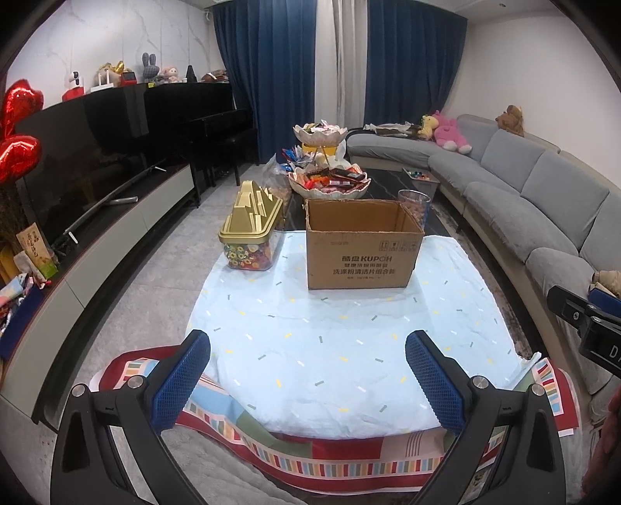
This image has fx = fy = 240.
camera depth of pixel [212, 169]	2.111 meters
depth of pixel [431, 355]	0.084 meters
true distance pixel [431, 355] to pixel [172, 287]	1.287 meters
direct distance pixel [235, 228]–pixel [486, 233]	1.336 meters
sensor-to-pixel [172, 287] distance	1.114 meters
measured depth of pixel [486, 233]	1.096 meters
pixel [235, 228] camera depth	0.521 meters
measured depth of pixel [268, 216]	0.567 meters
